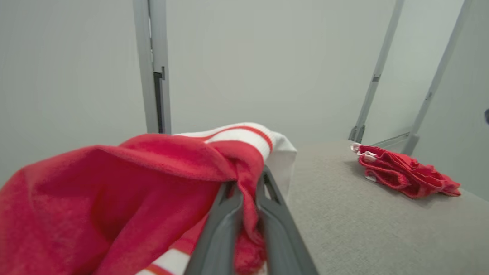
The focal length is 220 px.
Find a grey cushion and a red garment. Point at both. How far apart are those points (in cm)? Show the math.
Grey cushion: pixel (437, 251), depth ≈ 29.8 cm
Red garment: pixel (395, 168), depth ≈ 39.8 cm
Gap across the image ≈ 10.9 cm
Depth gap = 39.8 - 29.8 = 10.0 cm
Total distance = √(gap across the image² + depth gap²) = √(10.9² + 10.0²) = 14.8 cm
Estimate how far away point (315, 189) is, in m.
0.39
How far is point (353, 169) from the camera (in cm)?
48.4
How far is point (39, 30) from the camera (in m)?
0.42
